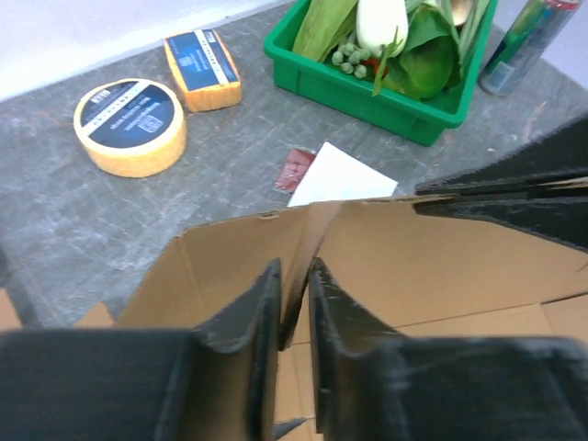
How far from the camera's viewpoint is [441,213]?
14.2 centimetres

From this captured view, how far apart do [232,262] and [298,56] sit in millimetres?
304

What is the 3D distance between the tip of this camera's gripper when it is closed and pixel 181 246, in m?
0.060

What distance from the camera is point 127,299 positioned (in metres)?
0.323

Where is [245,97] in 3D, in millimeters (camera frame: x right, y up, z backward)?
(-68, 156, -454)

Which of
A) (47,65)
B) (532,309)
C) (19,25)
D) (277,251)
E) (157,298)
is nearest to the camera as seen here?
(157,298)

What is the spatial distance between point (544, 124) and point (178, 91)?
488 mm

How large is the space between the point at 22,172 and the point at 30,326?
168 millimetres

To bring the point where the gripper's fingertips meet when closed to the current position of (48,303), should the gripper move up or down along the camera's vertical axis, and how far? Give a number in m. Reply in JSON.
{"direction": "down", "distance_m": 0.053}

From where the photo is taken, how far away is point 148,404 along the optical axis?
0.030 metres

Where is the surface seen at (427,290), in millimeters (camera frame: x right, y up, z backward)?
(96, -52, -268)

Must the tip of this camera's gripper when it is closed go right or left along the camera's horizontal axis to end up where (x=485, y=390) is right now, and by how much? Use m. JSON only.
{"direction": "right", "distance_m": 0.018}

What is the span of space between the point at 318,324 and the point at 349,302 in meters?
0.018

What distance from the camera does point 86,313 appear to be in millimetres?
296

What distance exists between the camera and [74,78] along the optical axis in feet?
1.444

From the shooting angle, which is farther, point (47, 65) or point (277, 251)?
point (47, 65)

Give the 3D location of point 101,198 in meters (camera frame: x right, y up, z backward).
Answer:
(-0.203, 0.023, -0.367)

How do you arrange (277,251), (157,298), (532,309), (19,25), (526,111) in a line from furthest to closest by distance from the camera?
(526,111) → (19,25) → (532,309) → (277,251) → (157,298)

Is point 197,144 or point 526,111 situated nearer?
point 197,144

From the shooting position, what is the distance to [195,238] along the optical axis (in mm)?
174

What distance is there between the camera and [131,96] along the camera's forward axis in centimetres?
38.3

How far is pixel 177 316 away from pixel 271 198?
21.7cm

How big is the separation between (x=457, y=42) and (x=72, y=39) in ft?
1.541

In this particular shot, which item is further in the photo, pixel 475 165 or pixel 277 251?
pixel 475 165

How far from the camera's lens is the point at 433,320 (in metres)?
0.321

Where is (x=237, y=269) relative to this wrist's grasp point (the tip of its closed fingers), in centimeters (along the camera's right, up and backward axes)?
(-3.1, -0.7, -4.7)

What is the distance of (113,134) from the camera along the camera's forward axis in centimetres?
35.8
